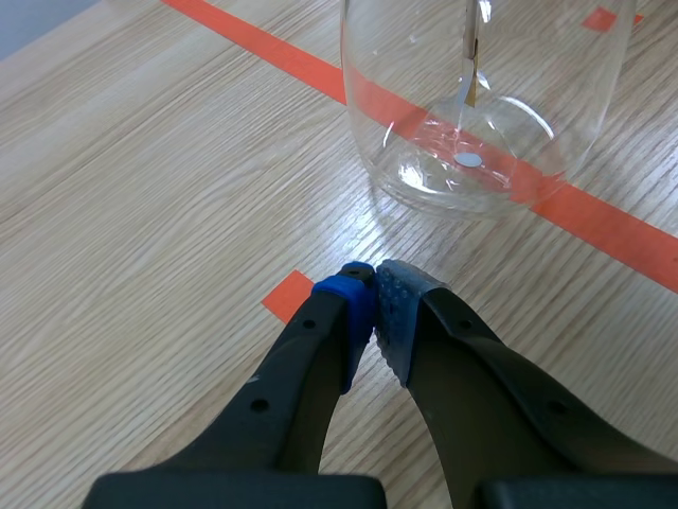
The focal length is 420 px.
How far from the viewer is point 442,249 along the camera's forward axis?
6.41 inches

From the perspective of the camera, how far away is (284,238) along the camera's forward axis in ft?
0.60

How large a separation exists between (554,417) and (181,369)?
0.14 meters

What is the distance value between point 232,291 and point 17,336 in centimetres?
10.5

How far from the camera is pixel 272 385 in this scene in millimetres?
71

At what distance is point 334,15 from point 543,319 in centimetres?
23.4

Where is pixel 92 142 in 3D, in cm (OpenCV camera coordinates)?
(-15.4, -7.5, 25.5)

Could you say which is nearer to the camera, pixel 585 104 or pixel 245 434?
pixel 245 434

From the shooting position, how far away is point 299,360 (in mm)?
78

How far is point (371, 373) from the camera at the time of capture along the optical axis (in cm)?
14.5

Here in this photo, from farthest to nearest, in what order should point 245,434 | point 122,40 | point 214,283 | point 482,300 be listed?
point 122,40 → point 214,283 → point 482,300 → point 245,434

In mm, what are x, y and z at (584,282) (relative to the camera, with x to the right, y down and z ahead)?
(85, 7, 144)

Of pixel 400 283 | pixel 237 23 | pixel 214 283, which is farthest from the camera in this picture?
pixel 237 23

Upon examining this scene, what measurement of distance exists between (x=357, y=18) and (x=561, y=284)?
0.21 metres

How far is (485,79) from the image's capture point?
0.21m

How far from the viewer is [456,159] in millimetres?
184

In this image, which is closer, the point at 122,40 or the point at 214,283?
the point at 214,283

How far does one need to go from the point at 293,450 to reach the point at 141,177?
0.21 meters

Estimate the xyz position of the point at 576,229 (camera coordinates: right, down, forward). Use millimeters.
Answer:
(88, -13, 155)

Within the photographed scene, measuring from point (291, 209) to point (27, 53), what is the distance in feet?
1.08

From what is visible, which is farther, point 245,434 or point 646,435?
point 646,435

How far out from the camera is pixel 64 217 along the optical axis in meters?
0.22

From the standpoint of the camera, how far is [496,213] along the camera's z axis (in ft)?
0.54
